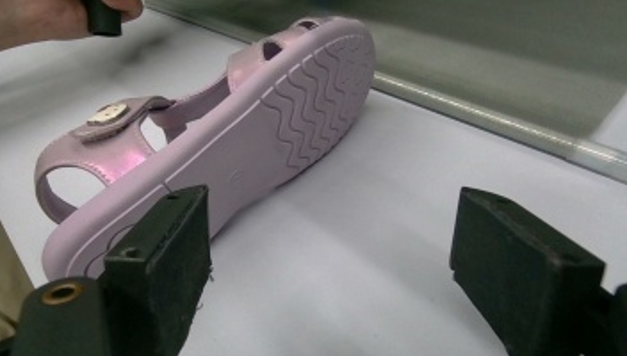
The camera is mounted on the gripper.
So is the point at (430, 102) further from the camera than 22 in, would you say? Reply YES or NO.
NO
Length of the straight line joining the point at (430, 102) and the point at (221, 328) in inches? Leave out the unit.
6.4
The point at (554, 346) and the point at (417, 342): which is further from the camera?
point at (417, 342)
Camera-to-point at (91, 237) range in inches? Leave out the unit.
5.1
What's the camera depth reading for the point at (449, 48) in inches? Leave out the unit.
10.4
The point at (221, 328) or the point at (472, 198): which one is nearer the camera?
point at (472, 198)
